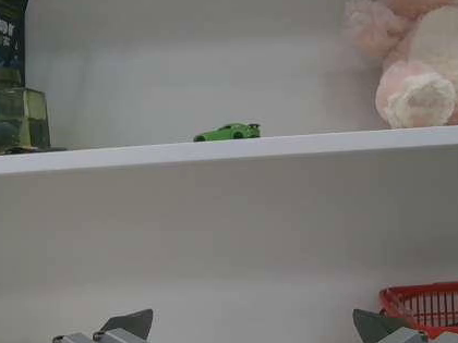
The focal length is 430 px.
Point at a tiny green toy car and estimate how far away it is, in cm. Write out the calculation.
Location: (236, 131)
Edge pixels: (200, 134), (260, 129)
Size in the image = √((260 - 200)² + (134 - 129)²) = 60 px
Real size ≈ 7.3 cm
Distance from the camera = focal length × real size / size in the image = 430 × 7.3 / 60 = 52.3 cm
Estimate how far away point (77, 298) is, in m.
0.696
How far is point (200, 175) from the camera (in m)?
0.666
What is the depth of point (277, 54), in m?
0.642
